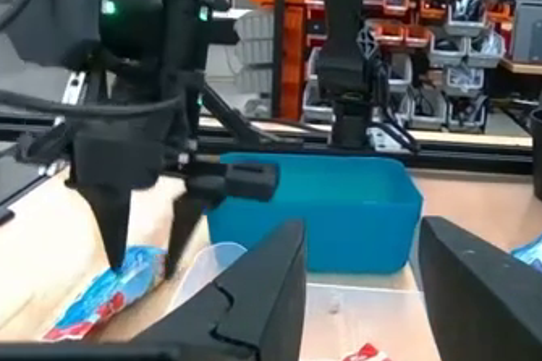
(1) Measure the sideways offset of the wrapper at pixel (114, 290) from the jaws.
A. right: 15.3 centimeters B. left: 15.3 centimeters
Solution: B.
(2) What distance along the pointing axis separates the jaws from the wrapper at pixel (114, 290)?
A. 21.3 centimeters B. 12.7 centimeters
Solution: A.
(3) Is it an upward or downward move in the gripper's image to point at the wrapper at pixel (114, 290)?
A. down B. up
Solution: A.
